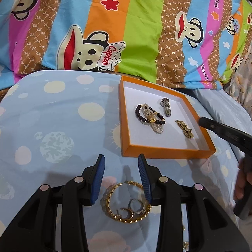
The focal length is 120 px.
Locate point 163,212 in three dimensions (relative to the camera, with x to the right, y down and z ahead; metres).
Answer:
(0.021, 0.047, 0.051)

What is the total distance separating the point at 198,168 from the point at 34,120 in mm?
317

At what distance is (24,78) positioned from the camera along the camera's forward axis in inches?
8.57

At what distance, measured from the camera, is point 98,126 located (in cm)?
19.3

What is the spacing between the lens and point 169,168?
17.8 cm

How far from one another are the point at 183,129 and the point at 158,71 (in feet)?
0.820

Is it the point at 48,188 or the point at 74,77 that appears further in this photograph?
the point at 74,77

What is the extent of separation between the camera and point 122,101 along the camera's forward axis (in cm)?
22.6

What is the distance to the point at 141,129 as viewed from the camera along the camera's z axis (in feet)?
0.715

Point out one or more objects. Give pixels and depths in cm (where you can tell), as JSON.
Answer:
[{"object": "orange-rimmed white tray", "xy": [165, 152], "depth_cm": 16.9}, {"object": "dark bead bracelet", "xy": [149, 115]}, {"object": "striped cartoon quilt", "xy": [101, 34], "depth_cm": 28.9}, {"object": "gold chain bracelet", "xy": [112, 208]}, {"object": "silver watch", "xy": [165, 106], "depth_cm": 28.5}]

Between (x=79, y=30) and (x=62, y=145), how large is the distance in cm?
32.4

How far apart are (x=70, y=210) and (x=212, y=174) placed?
0.273 m

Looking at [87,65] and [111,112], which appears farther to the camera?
[87,65]

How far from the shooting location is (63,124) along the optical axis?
0.567ft

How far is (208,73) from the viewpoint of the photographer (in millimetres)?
504

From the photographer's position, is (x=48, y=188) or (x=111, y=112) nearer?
(x=48, y=188)

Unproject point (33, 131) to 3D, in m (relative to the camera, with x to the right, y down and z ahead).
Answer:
(-0.143, 0.009, 0.144)

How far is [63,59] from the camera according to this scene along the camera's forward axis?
11.13 inches
